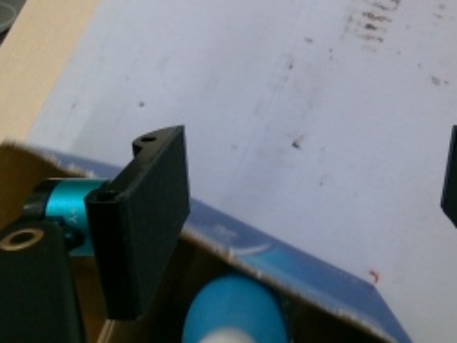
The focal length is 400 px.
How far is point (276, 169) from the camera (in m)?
0.366
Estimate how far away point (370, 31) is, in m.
0.380
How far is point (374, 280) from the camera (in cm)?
34.7
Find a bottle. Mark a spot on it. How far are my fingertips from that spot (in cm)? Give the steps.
Where the fingertips would meet: at (316, 169), depth: about 11.4 cm
Bottle: at (234, 325), depth: about 17.4 cm
Forward = object depth - fingertip depth = 17.4 - 11.4 = 6.0 cm
Right of the fingertips: about -3.1 cm
Down from the fingertips: about 7.4 cm
Distance = sqrt(forward^2 + right^2 + down^2) = sqrt(6.0^2 + (-3.1)^2 + 7.4^2) = 10.0 cm
